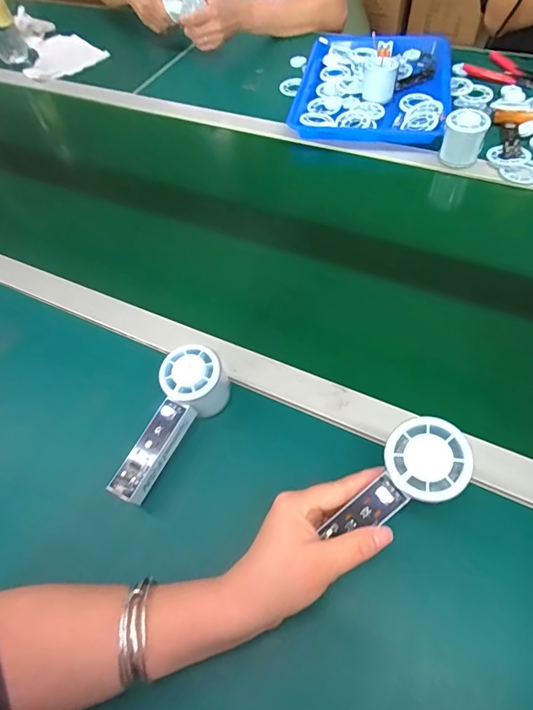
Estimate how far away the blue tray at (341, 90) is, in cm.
76.2
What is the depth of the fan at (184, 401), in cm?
41.7
